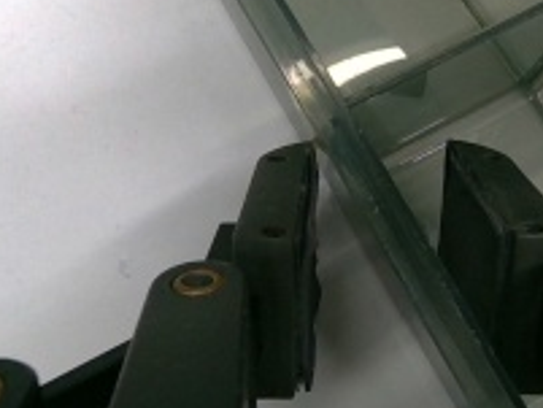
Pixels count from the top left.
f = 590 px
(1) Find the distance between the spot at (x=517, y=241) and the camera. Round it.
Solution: 6 centimeters.
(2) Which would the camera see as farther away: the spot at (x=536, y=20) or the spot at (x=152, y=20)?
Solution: The spot at (x=152, y=20).
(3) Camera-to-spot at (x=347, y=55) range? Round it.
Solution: 12 centimeters.
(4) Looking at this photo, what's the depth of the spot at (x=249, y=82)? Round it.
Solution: 12 centimeters.
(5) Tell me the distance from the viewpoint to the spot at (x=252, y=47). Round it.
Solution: 12 centimeters.
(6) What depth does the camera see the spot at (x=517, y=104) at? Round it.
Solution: 11 centimeters.
